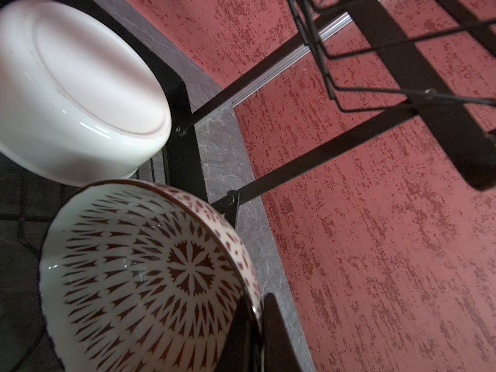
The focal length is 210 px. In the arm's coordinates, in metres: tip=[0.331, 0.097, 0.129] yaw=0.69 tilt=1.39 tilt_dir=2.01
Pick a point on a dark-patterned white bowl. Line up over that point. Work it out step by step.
Dark-patterned white bowl: at (151, 279)
Spot straight below the gripper: (150, 334)
Offset right in the picture ≈ -0.013 m
Offset up in the picture ≈ 0.025 m
Picture right, in the arm's axes = (cos(yaw), sin(yaw)) = (cos(0.69), sin(0.69)) = (0.771, 0.637)
Picture up, in the arm's axes = (-sin(yaw), cos(yaw)) = (-0.637, 0.771)
Move = offset right × picture right + offset up × picture up = -0.013 × (0.771, 0.637) + 0.025 × (-0.637, 0.771) = (-0.026, 0.011) m
Goal = tip + move = (0.331, 0.097) + (-0.026, 0.011) = (0.305, 0.108) m
Length of the move = √((-0.026)² + 0.011²) = 0.028 m
Lined up to begin with (within 0.02 m)? 0.028 ≥ 0.02, so no
